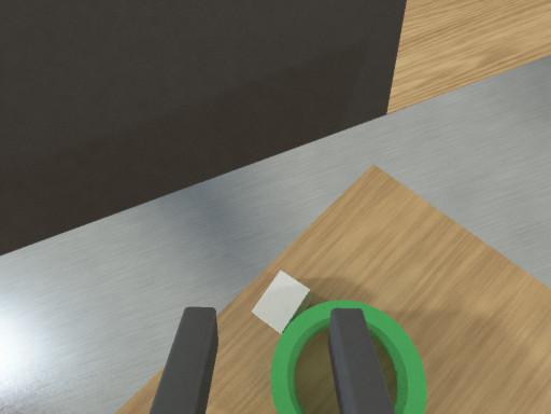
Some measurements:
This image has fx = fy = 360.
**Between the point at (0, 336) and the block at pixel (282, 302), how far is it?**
My estimate is 27.0 centimeters.

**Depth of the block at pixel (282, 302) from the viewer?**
Roughly 27.5 centimeters from the viewpoint.

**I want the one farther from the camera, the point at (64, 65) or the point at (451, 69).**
The point at (451, 69), by depth.

